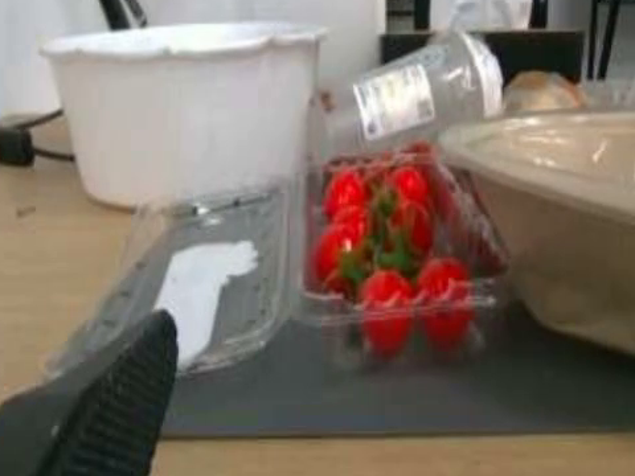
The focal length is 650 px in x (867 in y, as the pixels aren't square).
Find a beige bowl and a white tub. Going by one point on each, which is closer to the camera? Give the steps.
Beige bowl: at (617, 208), depth ≈ 21.7 cm
White tub: at (184, 111), depth ≈ 43.4 cm
Depths: 21.7 < 43.4
Closer to the camera: beige bowl
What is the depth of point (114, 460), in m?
0.091
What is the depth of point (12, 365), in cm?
28.3
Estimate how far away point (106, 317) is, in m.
0.310
